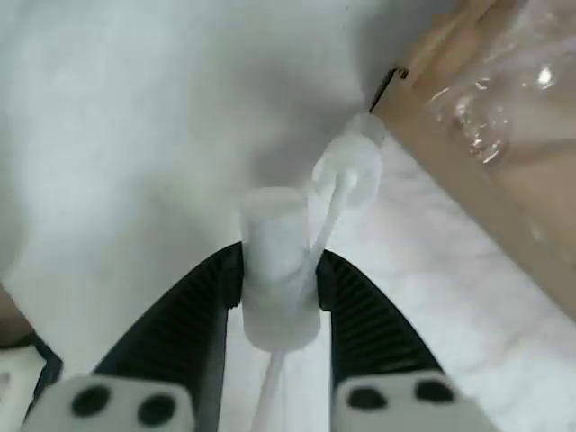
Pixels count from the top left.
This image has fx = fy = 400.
- pixel (48, 297) distance to camera (inches): 7.2
- pixel (541, 93) z-depth (inches): 7.4
- pixel (29, 70) distance from lens (inches): 7.4
- camera-to-pixel (450, 126) distance (inches): 7.4
- pixel (496, 400) depth (inches): 7.0
